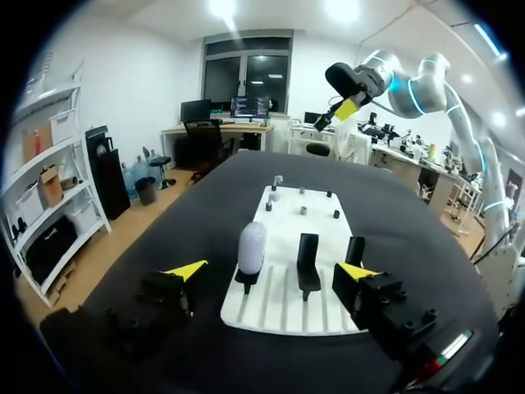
(1) Can I get the width of the case (cm)? Number only.
Solution: 2.5
(2) Measure the board at (283, 316) to the case at (252, 246), straight line. Report lengths in cm. Number only.
Solution: 7.4
